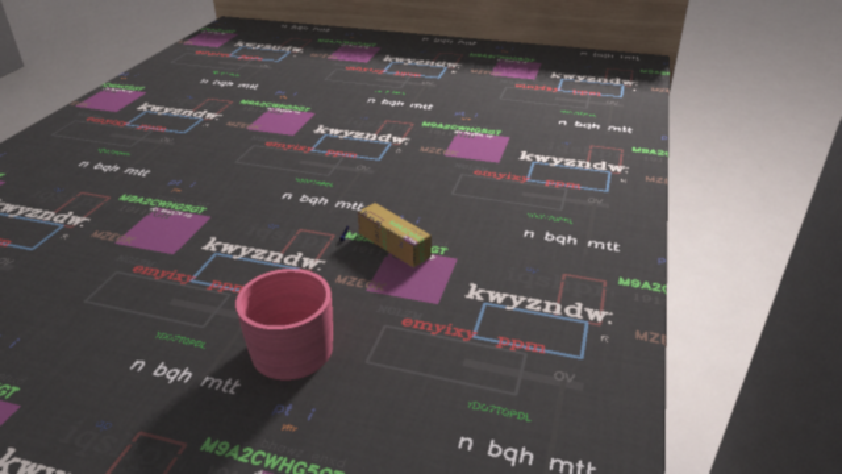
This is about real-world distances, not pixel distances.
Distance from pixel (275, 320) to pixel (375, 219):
13 centimetres
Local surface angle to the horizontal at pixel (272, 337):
89°
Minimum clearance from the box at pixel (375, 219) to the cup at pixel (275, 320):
10 centimetres
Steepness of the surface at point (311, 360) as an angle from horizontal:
85°
